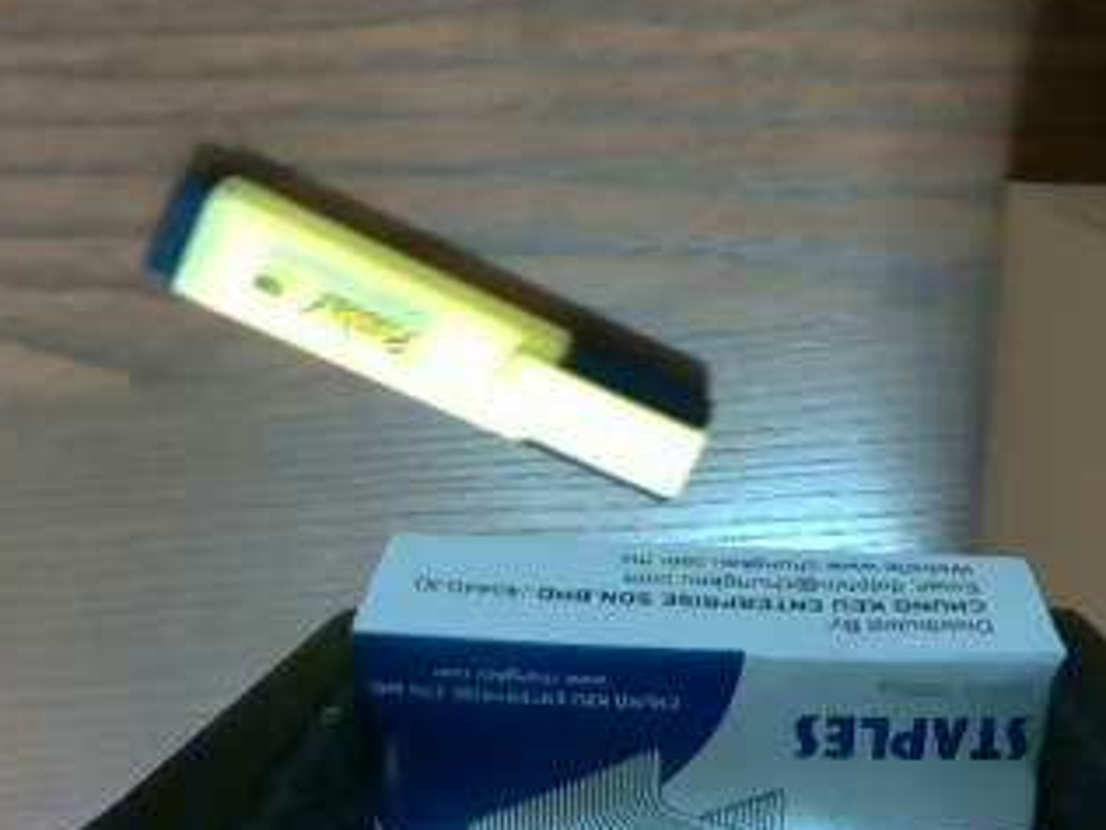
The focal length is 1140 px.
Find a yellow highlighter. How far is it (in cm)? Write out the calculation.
Location: (281, 267)
Edge pixels: (163, 213), (694, 458)
Apparent size = √((694 - 163)² + (458 - 213)²) = 585 px
Physical size ≈ 11.6 cm
Distance from the camera = focal length × physical size / apparent size = 1140 × 11.6 / 585 = 22.6 cm
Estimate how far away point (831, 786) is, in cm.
8.2
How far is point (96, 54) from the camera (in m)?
0.228
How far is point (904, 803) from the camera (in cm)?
8.3
